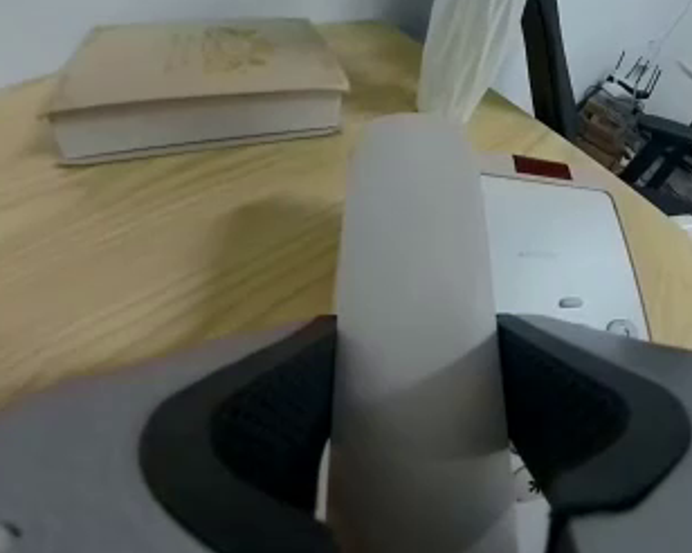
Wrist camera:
| the surface at 268,28 vs the surface at 549,300 nearer camera | The surface at 549,300. |
| the surface at 650,320 camera distance | 20.3 cm. |
| distance from the surface at 268,28 to the surface at 549,300 | 33.9 cm. |
| the surface at 308,133 camera depth | 26.5 cm. |
| the surface at 520,241 depth estimate | 15.4 cm. |
| the surface at 250,309 distance from viewpoint | 19.4 cm. |
| camera range to the surface at 517,12 | 18.1 cm. |
